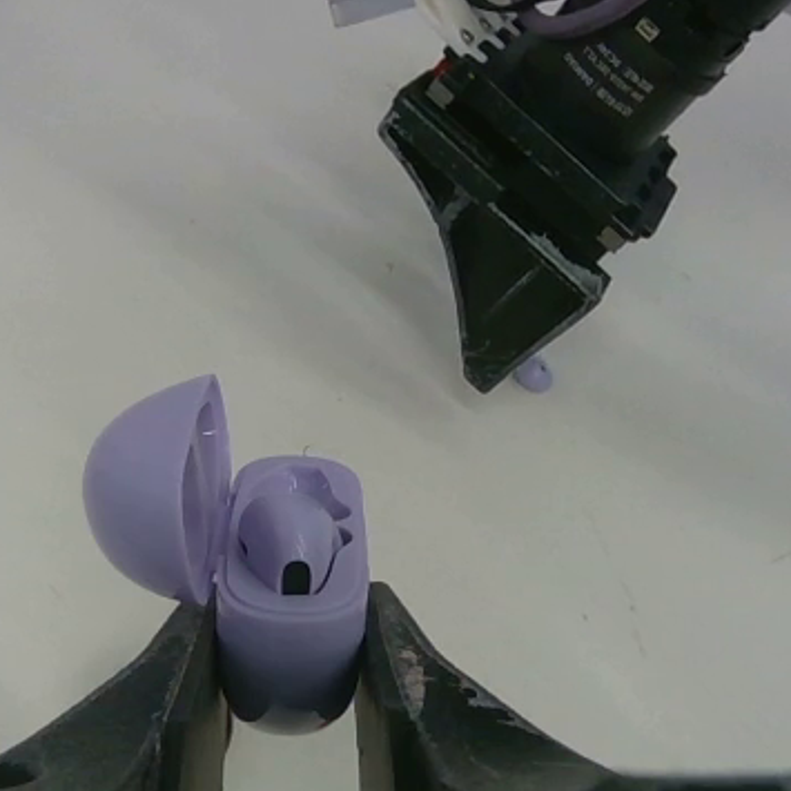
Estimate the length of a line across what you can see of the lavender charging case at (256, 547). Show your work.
Actual size ≈ 4.6 cm
Opposite edges: (138, 403), (355, 669)
Size in pixels = √((355 - 138)² + (669 - 403)²) = 343 px
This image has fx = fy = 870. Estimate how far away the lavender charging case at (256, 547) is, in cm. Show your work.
Depth = focal length × actual size / size in pixels = 870 × 4.6 / 343 = 11.7 cm
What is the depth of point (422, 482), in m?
0.38
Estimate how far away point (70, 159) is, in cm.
48.0
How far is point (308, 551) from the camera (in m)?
0.11
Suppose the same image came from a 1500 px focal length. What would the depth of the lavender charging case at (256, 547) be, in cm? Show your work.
Depth = focal length × actual size / size in pixels = 1500 × 4.6 / 343 = 20.1 cm
